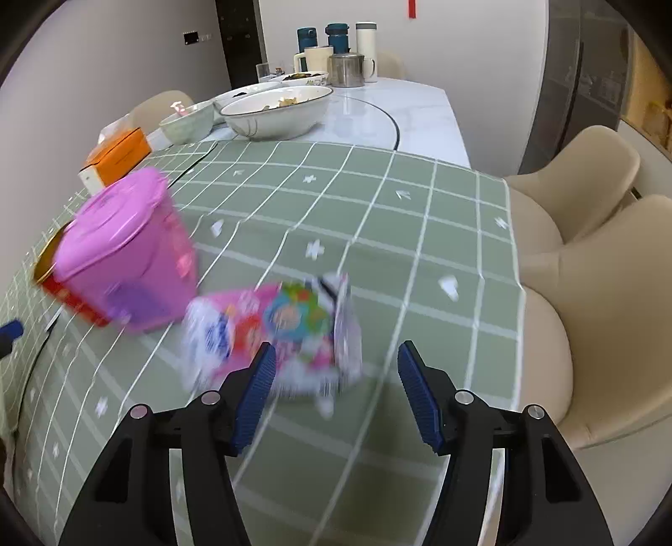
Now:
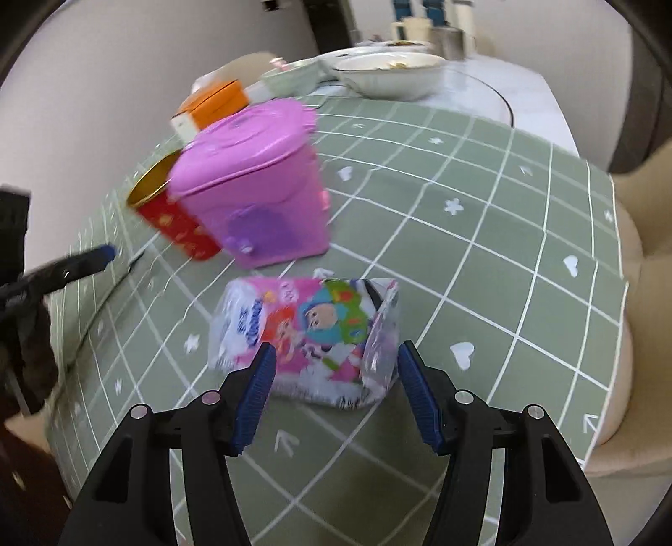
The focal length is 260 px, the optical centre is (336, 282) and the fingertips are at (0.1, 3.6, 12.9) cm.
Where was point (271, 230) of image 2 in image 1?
[141, 300]
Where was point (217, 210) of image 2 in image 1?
[95, 287]
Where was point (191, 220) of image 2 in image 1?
[79, 296]
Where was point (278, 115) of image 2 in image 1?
[133, 191]
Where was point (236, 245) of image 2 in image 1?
[119, 315]
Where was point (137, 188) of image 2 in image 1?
[40, 262]
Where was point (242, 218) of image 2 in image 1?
[114, 293]
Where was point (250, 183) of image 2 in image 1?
[112, 263]
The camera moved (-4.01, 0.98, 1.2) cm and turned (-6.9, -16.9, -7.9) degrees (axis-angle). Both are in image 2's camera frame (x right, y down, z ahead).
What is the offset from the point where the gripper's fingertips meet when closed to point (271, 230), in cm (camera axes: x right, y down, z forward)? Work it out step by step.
Match in image 1: (141, 300)
Lens distortion: too large to triangulate
Depth ≈ 14.2 cm
Right of the camera ≈ -3.7 cm
Down from the camera ≈ -3.0 cm
Offset = (right, down, depth) − fingertips = (-3.7, -3.0, 14.2) − (0.1, 3.6, 12.9) = (-3.8, -6.6, 1.3) cm
Between the fingers? no
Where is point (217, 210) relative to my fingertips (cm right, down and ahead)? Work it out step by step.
Match in image 1: (95, 287)
Lens distortion: noticeable, but triangulation still works here
With the camera's turn undone = (95, 287) rotated by (6.9, 16.9, 7.9) degrees = (211, 235)
Parallax in y = 235 − 210 = 25 px
Pixels from centre = 235 − 282 = -47 px
Depth = (focal length × move down − pixels from centre × move ahead) ÷ parallax = (260 × 0.98 − (-47) × 1.2) ÷ 25 = (254.8 − (-56.4)) ÷ 25 = 311.2 ÷ 25 = 12.4 cm
Right of the camera ≈ -6.4 cm
Down from the camera ≈ -3.8 cm
Offset = (right, down, depth) − fingertips = (-6.4, -3.8, 12.4) − (0.1, 3.6, 12.9) = (-6.5, -7.4, -0.5) cm
Between the fingers? no
